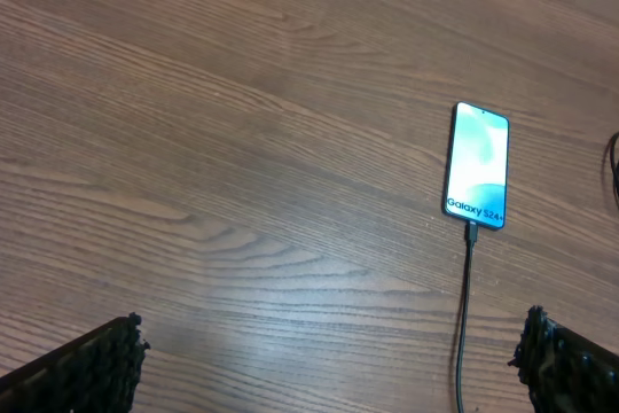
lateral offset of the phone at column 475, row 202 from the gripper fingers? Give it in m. Right by 0.177 m
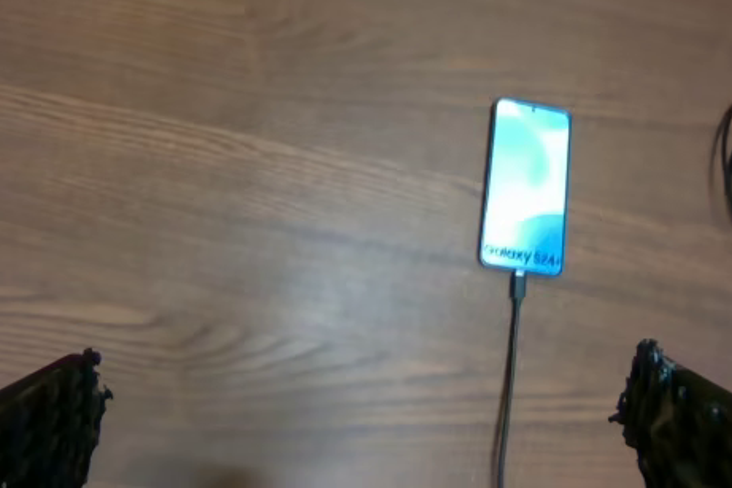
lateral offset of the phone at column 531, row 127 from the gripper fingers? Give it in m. Right by 0.169 m
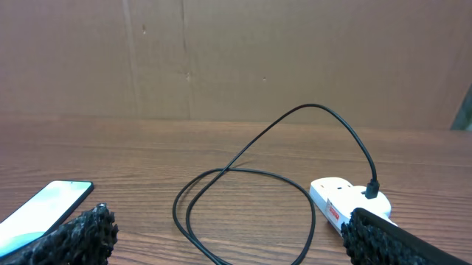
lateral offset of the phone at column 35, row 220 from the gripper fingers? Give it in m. Left by 0.270 m
